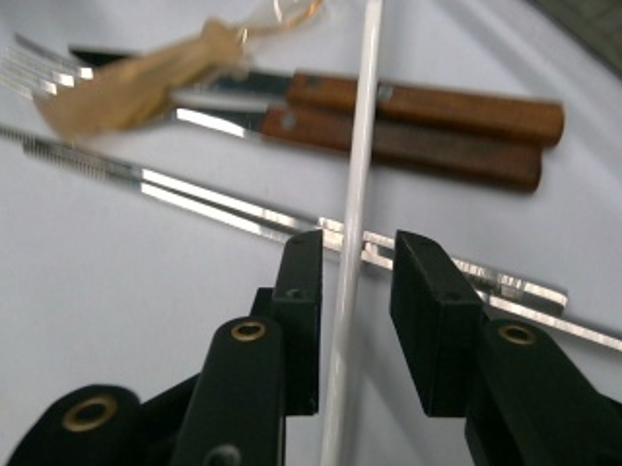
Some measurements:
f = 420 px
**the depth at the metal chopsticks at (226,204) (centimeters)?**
about 15.3 cm

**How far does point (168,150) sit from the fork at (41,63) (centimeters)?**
about 8.4 cm

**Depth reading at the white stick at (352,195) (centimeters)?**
about 14.1 cm

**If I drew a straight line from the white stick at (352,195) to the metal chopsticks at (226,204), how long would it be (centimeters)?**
about 4.6 cm

